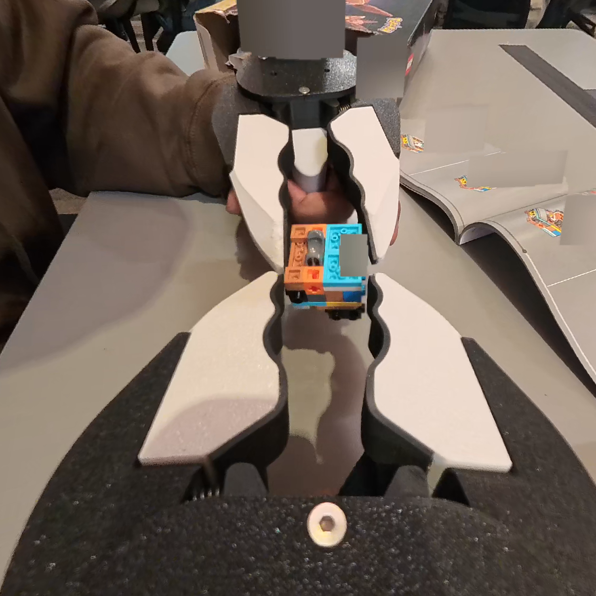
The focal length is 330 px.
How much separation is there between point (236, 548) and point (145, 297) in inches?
8.92

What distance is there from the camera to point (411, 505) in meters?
0.051

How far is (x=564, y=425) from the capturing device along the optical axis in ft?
0.575

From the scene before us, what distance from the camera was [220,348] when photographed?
90 millimetres

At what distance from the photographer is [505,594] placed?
0.135ft

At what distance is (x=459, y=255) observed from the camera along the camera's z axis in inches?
10.09

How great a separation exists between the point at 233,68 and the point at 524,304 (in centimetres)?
48.3

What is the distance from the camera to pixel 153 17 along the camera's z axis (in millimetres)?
1705

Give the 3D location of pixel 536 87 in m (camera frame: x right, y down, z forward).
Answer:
(0.346, -0.304, 0.437)

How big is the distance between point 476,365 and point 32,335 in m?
0.268

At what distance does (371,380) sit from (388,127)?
0.474 feet

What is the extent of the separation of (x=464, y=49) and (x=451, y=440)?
695mm

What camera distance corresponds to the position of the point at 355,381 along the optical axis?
20.0cm

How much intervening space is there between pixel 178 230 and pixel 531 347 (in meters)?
0.287

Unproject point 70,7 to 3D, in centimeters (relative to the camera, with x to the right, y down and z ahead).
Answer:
(-18.4, -23.8, 28.4)

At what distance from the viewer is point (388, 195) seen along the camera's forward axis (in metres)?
0.147

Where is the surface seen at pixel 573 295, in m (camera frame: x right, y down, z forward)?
(0.184, -0.001, 0.200)

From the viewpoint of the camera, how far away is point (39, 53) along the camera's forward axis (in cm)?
27.4
